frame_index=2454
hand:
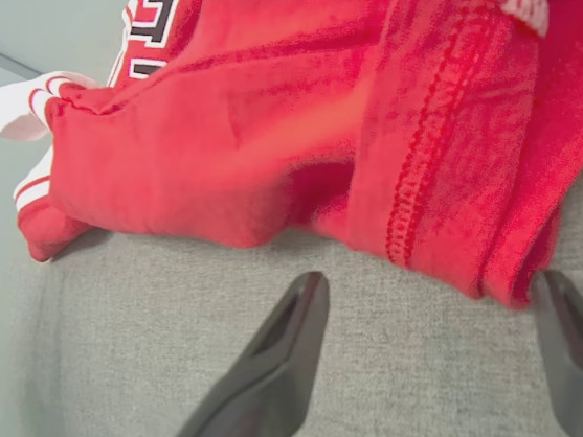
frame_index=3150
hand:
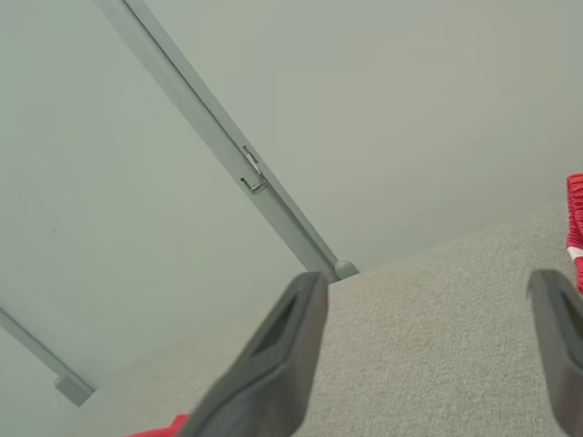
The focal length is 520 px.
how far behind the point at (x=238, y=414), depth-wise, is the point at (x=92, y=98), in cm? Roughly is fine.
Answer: The point at (x=92, y=98) is 79 cm farther back.
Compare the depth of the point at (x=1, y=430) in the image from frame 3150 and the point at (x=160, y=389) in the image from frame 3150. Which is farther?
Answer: That's the point at (x=1, y=430) in the image from frame 3150.
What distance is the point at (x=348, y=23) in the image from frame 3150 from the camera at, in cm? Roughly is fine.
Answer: About 64 cm.
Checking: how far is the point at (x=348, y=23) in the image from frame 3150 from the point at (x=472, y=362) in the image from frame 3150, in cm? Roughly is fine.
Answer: That's roughly 48 cm.
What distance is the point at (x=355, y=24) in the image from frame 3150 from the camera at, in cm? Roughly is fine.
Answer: 63 cm or so.
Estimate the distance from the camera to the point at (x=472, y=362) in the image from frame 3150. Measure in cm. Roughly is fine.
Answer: That's 28 cm.
